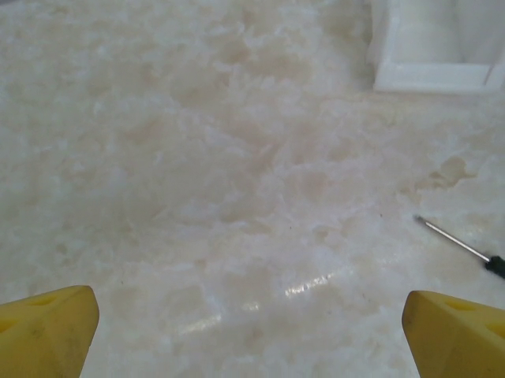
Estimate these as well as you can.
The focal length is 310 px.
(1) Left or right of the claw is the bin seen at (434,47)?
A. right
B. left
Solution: A
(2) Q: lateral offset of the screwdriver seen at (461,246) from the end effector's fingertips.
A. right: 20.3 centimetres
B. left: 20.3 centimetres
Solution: A
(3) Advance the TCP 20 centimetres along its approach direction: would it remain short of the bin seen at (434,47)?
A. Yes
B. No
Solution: A
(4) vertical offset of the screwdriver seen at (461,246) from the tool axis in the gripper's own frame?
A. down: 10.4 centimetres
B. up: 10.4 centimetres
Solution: A
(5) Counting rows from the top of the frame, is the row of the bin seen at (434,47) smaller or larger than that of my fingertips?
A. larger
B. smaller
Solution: B
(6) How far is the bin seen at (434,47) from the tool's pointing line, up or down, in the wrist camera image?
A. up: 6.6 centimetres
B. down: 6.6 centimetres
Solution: A
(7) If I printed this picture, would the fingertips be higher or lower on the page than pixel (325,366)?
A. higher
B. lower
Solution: A
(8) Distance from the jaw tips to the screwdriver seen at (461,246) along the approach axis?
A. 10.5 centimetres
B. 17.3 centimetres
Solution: B
